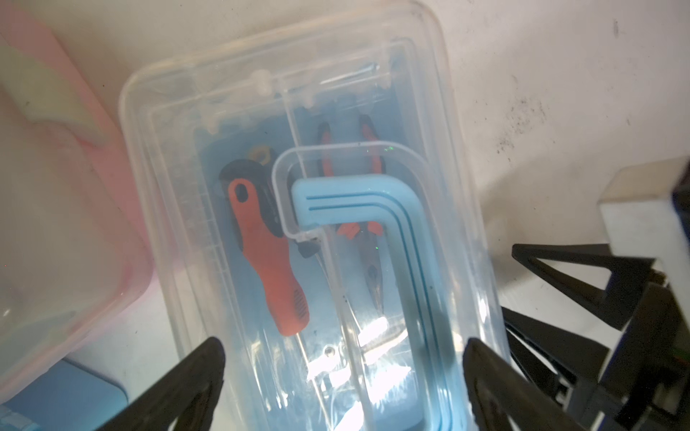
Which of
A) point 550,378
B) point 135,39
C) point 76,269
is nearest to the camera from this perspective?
point 76,269

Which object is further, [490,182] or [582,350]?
[490,182]

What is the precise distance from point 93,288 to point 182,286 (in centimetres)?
9.4

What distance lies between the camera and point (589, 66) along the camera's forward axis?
8.88 inches

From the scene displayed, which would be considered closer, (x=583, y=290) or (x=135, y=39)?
(x=583, y=290)

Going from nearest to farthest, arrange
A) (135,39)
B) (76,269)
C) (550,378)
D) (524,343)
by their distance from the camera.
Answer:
(76,269), (550,378), (524,343), (135,39)

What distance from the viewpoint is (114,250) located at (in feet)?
0.477

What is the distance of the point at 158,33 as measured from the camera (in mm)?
218

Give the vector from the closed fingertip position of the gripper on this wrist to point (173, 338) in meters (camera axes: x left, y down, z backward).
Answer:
(0.160, 0.059, -0.131)

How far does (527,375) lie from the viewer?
174 mm

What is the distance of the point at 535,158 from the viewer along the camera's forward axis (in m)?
0.227

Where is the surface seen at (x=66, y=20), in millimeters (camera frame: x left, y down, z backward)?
(250, -164, -216)

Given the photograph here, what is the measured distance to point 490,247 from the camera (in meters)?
0.226

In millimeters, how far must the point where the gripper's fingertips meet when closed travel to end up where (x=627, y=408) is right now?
155

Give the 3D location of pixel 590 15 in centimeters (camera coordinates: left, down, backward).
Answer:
(-23.1, -17.5, -22.5)

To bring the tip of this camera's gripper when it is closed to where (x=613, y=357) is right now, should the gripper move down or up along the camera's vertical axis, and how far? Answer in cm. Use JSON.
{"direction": "down", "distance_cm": 2.0}

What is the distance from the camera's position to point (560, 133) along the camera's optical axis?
22.7cm

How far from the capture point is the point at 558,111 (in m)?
0.226

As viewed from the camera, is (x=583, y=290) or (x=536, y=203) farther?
(x=536, y=203)

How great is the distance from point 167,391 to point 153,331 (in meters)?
0.213

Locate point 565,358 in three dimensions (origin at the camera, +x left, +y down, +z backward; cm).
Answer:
(-13.6, 8.3, -14.8)

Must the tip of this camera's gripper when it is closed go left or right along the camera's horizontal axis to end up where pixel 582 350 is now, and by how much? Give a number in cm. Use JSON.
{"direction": "right", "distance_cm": 14.4}

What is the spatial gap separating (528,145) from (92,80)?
0.404 metres

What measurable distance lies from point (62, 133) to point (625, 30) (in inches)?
18.16

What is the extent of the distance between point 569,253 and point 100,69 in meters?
0.423

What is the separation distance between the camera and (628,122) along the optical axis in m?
0.227

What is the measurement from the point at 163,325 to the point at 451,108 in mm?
330
